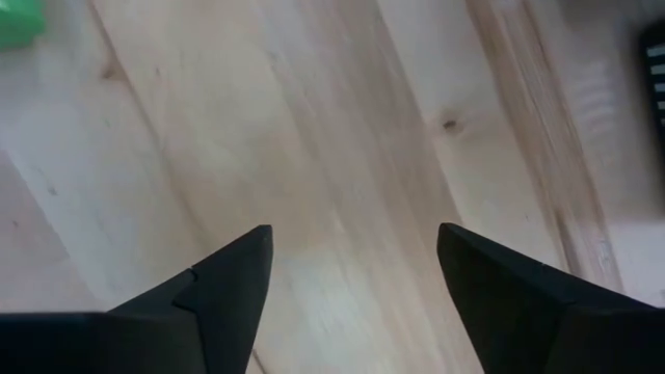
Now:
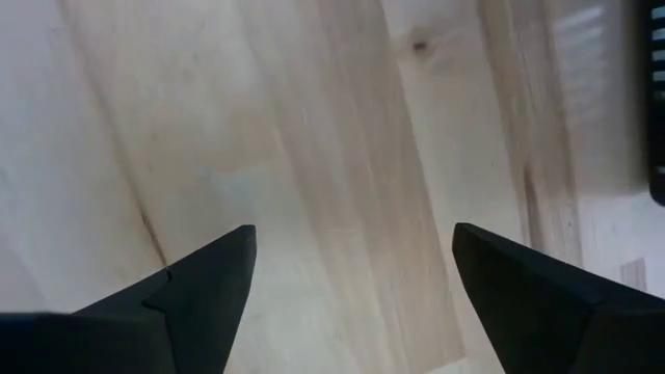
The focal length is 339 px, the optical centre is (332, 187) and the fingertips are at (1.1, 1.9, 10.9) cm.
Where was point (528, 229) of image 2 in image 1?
[567, 266]
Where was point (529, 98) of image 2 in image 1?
[551, 153]
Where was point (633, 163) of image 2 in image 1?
[658, 197]
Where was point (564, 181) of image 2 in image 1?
[595, 220]
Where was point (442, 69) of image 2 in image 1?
[470, 139]
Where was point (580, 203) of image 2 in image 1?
[613, 239]
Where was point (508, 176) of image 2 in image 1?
[542, 221]
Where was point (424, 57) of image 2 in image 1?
[454, 133]
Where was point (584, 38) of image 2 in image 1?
[594, 98]
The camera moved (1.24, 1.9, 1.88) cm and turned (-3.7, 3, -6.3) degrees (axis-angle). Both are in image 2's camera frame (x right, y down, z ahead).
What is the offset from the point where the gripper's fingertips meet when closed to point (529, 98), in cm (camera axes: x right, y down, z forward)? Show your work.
In image 1: (551, 153)
Lens distortion: small
Corrected for the turn = (551, 153) rotated by (3.7, -3, 6.3) degrees = (531, 155)
Disparity in y = 155 - 98 = 57 px
Pixels from centre = 155 - 187 = -32 px
Depth = (focal length * move down - pixels from centre * move ahead) / disparity = (339 * 1.9 - (-32) * 1.88) / 57 = (644.1 - (-60.16)) / 57 = 704.26 / 57 = 12.4 cm
Right of the camera = (x - centre x) * depth / focal length = (529 - 332) * 12.4 / 339 = 7.2 cm
Down from the camera = (y - centre y) * depth / focal length = (98 - 187) * 12.4 / 339 = -3.3 cm
Offset = (right, down, depth) - fingertips = (7.2, -3.3, 12.4) - (1.1, 1.9, 10.9) = (6.1, -5.2, 1.5) cm
Would closing now pinch that exact spot? no
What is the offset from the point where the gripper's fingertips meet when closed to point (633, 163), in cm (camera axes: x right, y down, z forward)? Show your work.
In image 1: (658, 197)
Lens distortion: small
Corrected for the turn = (658, 197) rotated by (3.7, -3, 6.3) degrees = (623, 208)
Disparity in y = 208 - 163 = 45 px
Pixels from centre = 208 - 187 = 21 px
Depth = (focal length * move down - pixels from centre * move ahead) / disparity = (339 * 1.9 - 21 * 1.88) / 45 = (644.1 - 39.48) / 45 = 604.62 / 45 = 13.4 cm
Right of the camera ≈ 12.1 cm
Down from the camera ≈ -1.0 cm
Offset = (right, down, depth) - fingertips = (12.1, -1.0, 13.4) - (1.1, 1.9, 10.9) = (11.0, -2.9, 2.5) cm
Would closing now pinch that exact spot? no
